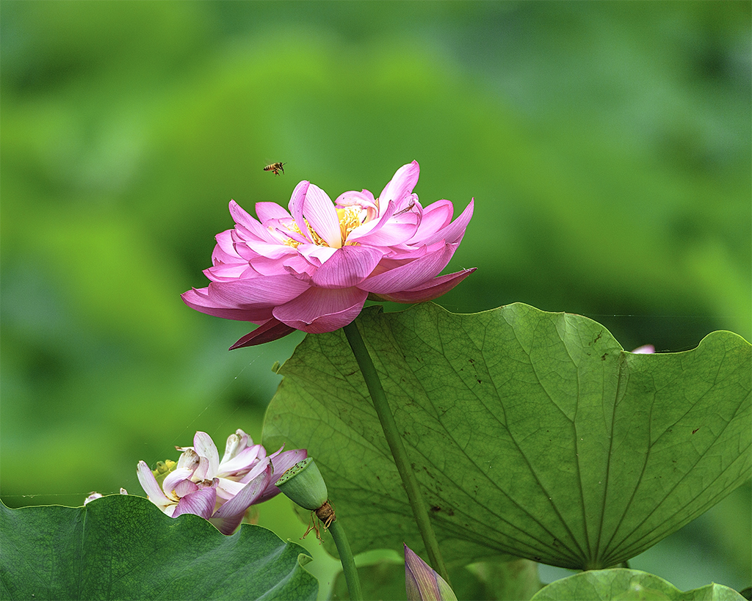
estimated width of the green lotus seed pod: 0.032 m.
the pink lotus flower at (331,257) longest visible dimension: 0.208 m.
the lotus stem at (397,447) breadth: 0.009 m.
